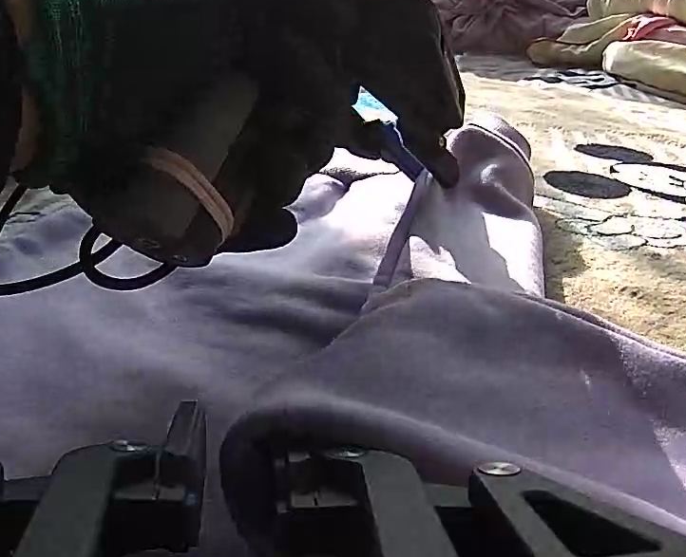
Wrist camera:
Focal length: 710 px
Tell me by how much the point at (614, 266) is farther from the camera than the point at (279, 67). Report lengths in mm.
125
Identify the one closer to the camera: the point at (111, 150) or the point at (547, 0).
point at (111, 150)
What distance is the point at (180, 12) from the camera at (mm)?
211
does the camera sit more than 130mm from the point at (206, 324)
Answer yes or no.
Yes.
